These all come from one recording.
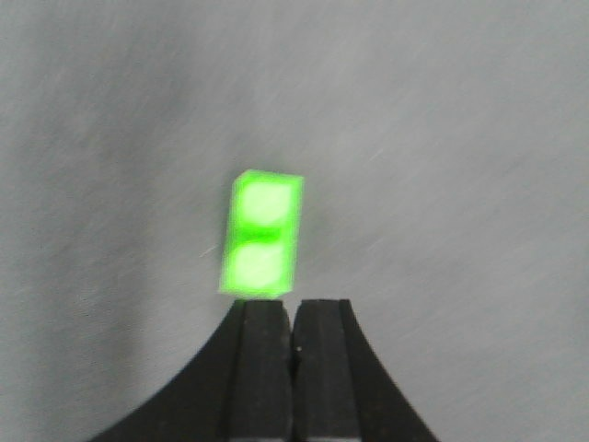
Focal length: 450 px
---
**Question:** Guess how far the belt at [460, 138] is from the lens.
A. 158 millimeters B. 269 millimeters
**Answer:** B

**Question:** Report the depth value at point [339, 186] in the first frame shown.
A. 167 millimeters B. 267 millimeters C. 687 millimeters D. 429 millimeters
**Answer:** B

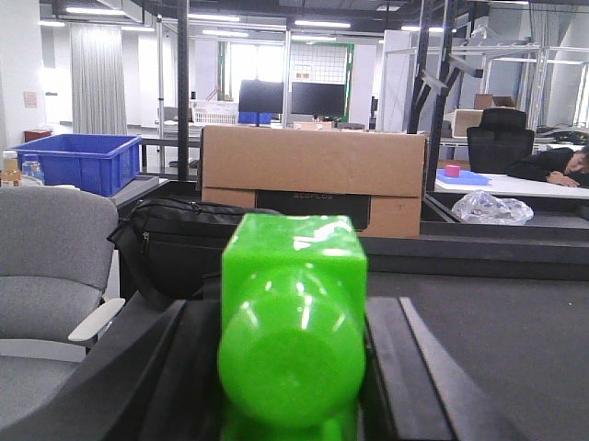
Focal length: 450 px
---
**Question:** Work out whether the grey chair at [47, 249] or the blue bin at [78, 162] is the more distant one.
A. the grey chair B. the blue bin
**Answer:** B

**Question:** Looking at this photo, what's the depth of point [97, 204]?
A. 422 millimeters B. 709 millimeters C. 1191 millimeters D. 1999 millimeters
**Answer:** C

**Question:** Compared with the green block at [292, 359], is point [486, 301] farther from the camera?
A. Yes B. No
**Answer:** A

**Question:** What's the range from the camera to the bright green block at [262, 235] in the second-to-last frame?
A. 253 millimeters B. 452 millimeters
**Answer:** A

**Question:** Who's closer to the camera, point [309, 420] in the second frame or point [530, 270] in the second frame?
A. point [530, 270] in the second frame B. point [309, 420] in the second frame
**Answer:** B

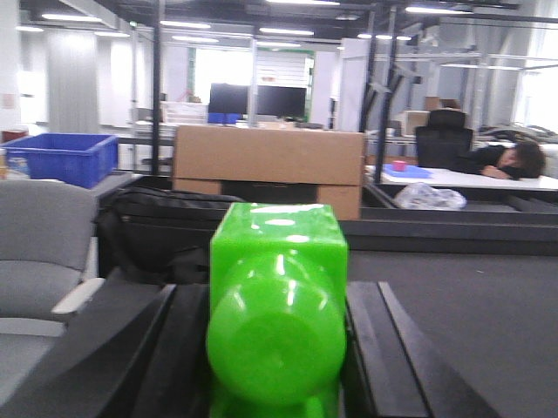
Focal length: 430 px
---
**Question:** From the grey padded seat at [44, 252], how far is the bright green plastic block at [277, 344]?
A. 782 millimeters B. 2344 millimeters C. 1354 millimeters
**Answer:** C

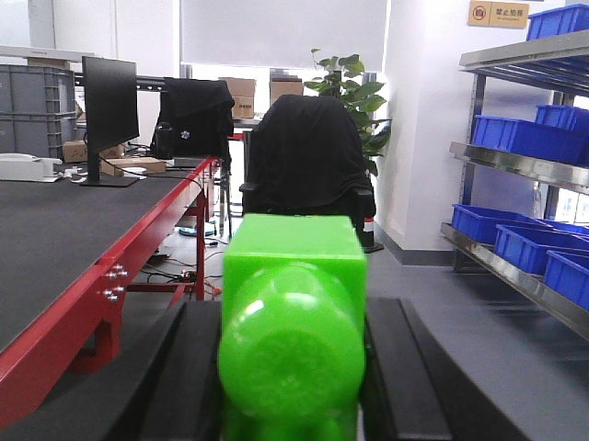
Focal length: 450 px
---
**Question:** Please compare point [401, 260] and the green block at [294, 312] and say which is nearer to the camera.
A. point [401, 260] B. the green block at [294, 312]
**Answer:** B

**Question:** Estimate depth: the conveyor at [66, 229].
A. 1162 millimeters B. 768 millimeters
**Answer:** A

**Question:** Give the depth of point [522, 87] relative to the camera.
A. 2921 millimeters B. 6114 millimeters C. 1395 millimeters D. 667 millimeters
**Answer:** A

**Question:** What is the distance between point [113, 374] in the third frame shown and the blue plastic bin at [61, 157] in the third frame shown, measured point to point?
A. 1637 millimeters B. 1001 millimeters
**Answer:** A

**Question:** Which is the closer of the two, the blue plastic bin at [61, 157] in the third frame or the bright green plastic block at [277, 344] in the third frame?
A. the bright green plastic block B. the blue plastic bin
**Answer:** A

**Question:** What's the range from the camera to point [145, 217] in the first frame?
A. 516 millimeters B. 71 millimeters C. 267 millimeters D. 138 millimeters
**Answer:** C

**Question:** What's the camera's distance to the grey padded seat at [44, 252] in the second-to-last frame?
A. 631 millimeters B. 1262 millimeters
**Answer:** B

